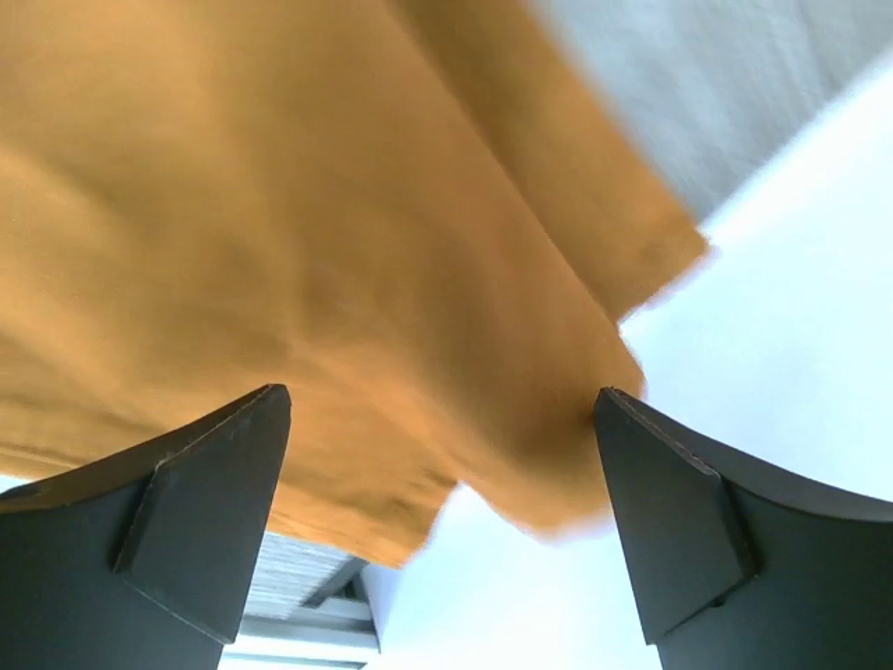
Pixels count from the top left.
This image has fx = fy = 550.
Operator question: is the hem near (348, 279) to the gripper's left in this view? Write 1 for yes and 0 for no.
1
What's the depth of the hem near (348, 279) in this frame (millimeters)? Just the number.
149
